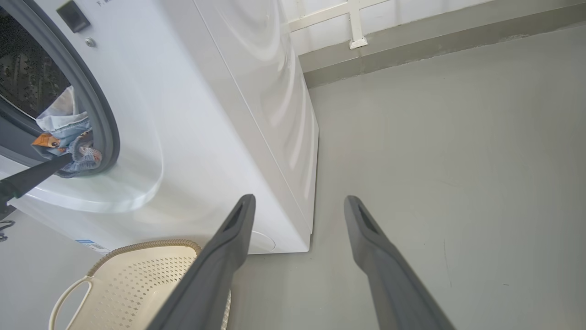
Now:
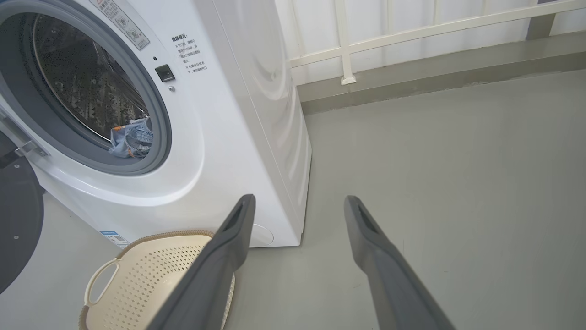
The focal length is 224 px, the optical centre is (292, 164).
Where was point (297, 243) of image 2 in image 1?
[306, 248]
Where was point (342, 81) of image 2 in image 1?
[351, 45]
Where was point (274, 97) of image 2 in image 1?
[264, 56]
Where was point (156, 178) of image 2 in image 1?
[113, 178]
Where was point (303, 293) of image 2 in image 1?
[316, 315]
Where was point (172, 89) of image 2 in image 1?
[91, 43]
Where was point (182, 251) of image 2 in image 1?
[167, 263]
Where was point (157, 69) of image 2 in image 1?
[61, 12]
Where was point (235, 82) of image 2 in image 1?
[185, 20]
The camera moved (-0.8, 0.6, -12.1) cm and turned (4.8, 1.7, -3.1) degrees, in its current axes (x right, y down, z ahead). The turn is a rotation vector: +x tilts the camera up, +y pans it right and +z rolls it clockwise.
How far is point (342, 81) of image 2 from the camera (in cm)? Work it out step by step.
In image 1: (351, 45)
Lens distortion: small
With the camera's turn undone = (351, 45) rotated by (-4.8, -1.7, 3.1) degrees = (347, 72)
Shift in y = 72 - 81 = -9 px, too small to triangulate
Estimated depth ≈ 99.6 cm
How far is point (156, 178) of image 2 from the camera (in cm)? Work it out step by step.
In image 1: (113, 178)
Lens distortion: small
With the camera's turn undone = (113, 178) rotated by (-4.8, -1.7, 3.1) degrees = (99, 187)
Shift in x = 99 - 156 = -57 px
Pixels from centre = 99 - 292 = -193 px
Depth = (focal length * move right - pixels from centre * move ahead) / shift = (224 * (-0.8) - (-193) * (-12.1)) / (-57) = (-179.2 - 2335.3) / (-57) = -2514.5 / (-57) = 44.1 cm
